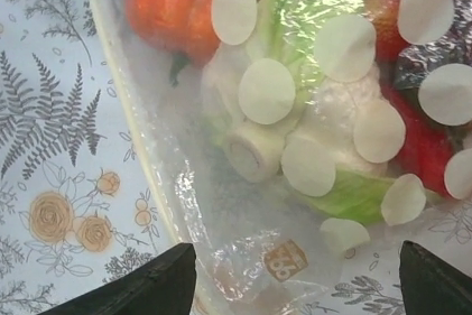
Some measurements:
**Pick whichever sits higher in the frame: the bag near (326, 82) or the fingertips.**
In the frame, the bag near (326, 82) appears higher than the fingertips.

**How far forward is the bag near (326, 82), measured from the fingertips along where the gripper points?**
Still 8.1 centimeters.

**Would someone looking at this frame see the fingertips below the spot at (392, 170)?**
Yes.

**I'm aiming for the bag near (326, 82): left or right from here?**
It's right for the bag near (326, 82).

